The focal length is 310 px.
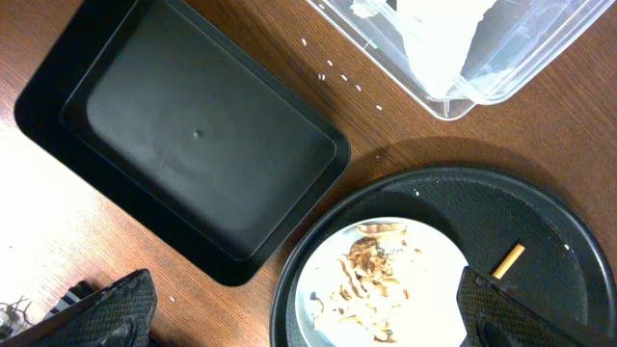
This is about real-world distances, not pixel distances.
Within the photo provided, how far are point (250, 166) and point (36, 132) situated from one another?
8.21 inches

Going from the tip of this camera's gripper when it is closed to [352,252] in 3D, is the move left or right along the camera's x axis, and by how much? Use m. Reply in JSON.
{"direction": "right", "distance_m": 0.046}

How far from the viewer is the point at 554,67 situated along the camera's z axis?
1.026 feet

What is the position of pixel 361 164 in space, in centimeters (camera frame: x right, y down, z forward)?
(5.4, -1.1, 32.8)

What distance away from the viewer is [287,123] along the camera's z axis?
321 mm

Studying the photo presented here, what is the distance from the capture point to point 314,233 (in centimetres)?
31.9

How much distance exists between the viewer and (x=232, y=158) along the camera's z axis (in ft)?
1.075

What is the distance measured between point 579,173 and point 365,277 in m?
0.251

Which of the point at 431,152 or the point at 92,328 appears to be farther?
the point at 431,152

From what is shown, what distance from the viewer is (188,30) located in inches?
12.22

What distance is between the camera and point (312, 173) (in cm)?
32.9

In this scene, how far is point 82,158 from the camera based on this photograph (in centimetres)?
31.7

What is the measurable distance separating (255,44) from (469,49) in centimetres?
21.2

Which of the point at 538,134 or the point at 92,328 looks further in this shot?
the point at 538,134

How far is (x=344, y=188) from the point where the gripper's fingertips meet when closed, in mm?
240

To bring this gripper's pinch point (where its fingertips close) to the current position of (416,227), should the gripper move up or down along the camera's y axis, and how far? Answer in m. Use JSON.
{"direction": "down", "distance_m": 0.022}

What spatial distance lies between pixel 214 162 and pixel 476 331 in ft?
0.948

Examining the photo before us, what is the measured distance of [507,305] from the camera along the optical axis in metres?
0.072

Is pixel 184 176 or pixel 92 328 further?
pixel 184 176

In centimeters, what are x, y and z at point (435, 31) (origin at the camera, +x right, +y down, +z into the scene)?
(11.2, -12.8, 27.7)

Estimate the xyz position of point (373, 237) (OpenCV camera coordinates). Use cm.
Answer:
(6.7, 6.6, 33.0)

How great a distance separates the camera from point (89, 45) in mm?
303

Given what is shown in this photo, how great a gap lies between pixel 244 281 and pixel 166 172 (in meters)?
0.141

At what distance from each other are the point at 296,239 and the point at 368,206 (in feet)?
0.279

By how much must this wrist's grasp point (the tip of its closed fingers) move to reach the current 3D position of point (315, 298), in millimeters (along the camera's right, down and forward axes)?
(8, 100, 243)
